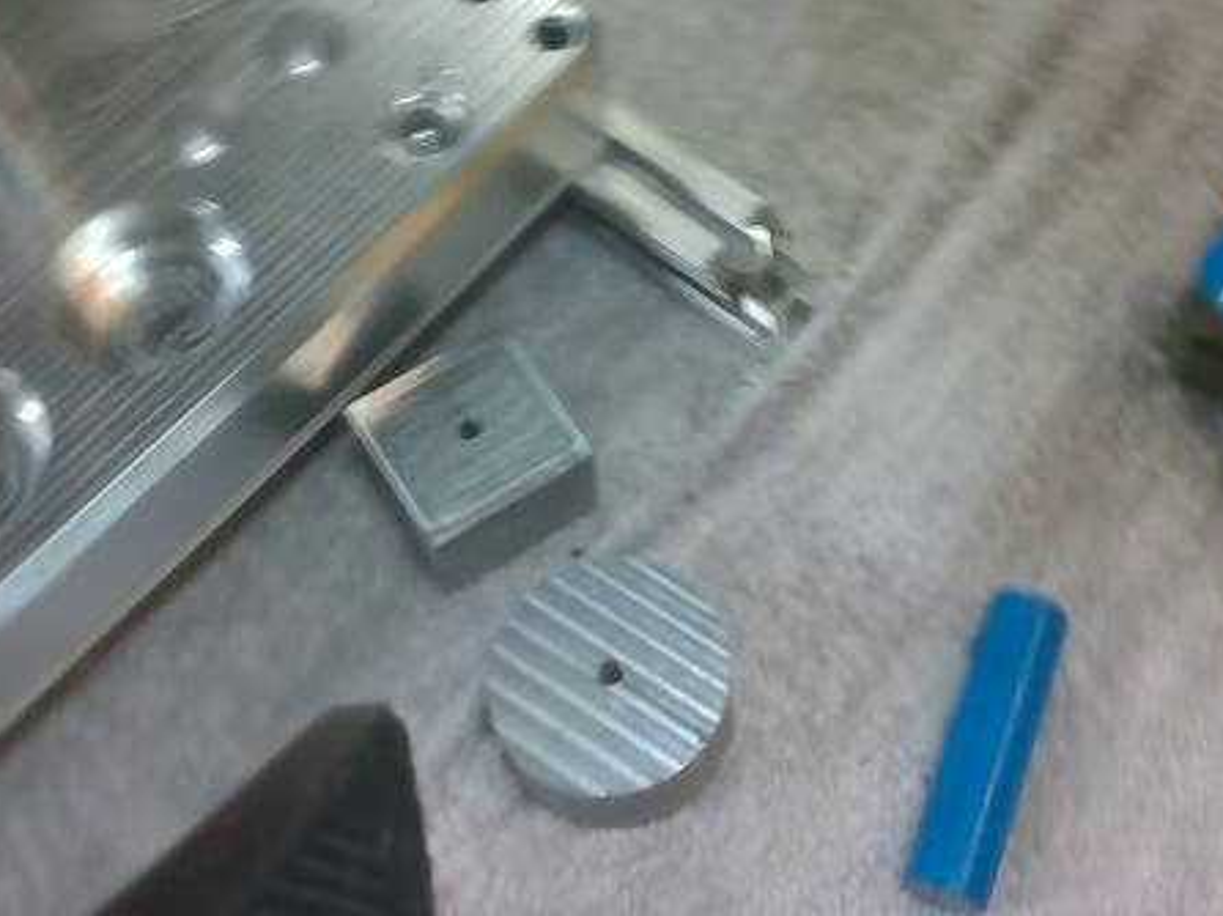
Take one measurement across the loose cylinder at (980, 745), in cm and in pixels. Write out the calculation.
True size ≈ 1.8 cm
Edges: (945, 735), (1029, 760)
Apparent size = sqrt((1029 - 945)^2 + (760 - 735)^2) = 88 px
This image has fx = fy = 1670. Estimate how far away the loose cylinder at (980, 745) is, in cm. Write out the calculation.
Distance = focal length * true size / apparent size = 1670 * 1.8 / 88 = 34.2 cm
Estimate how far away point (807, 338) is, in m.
0.41
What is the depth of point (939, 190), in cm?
43.2
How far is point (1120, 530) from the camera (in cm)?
38.7
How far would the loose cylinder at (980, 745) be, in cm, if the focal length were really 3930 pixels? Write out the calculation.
Distance = focal length * true size / apparent size = 3930 * 1.8 / 88 = 80.4 cm
